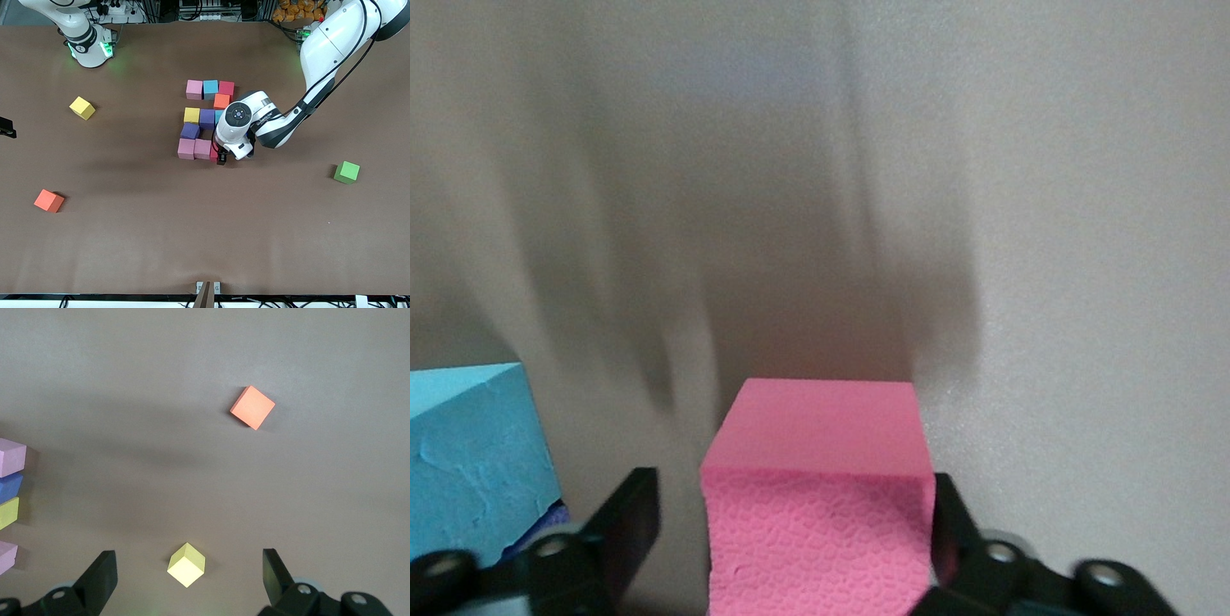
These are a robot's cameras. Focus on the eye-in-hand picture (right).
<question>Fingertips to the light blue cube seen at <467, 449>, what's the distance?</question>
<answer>10.6 cm</answer>
